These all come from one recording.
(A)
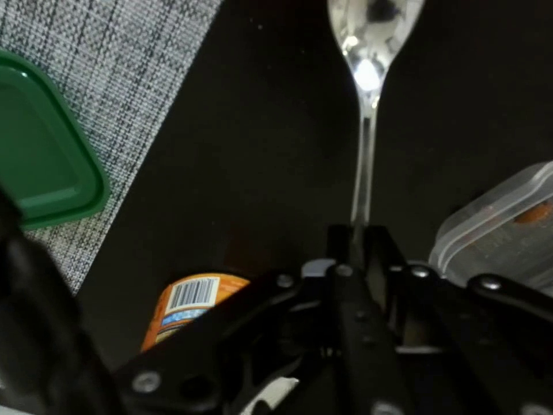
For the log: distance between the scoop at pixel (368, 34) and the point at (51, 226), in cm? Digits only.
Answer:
20.1
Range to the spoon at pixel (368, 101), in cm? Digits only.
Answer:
15.2
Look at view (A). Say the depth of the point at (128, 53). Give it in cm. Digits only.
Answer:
18.7
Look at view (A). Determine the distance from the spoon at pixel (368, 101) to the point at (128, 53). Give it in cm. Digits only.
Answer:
10.9
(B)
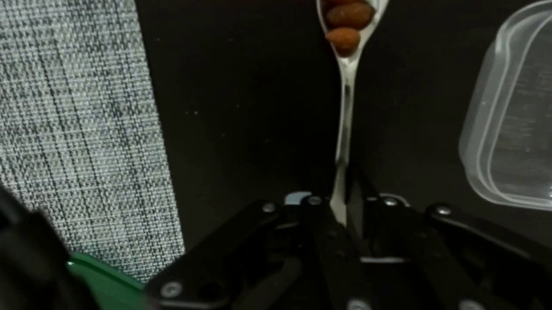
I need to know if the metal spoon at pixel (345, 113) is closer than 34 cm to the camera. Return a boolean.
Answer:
true
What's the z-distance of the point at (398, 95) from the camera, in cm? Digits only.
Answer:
16.1
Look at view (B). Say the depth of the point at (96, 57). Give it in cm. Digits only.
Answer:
14.5
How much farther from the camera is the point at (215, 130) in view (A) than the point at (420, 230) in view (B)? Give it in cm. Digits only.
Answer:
10.5
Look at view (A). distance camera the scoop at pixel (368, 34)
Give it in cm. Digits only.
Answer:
14.7
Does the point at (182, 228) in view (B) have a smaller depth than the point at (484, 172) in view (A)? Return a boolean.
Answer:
true
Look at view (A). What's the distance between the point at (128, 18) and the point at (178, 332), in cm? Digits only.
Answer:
14.1
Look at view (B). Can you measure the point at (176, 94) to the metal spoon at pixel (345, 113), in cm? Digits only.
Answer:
8.4
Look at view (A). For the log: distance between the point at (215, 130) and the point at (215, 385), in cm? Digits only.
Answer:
14.4
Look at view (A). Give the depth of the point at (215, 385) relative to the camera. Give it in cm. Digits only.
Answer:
8.5
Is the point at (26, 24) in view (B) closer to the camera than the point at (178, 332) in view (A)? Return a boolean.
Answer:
false
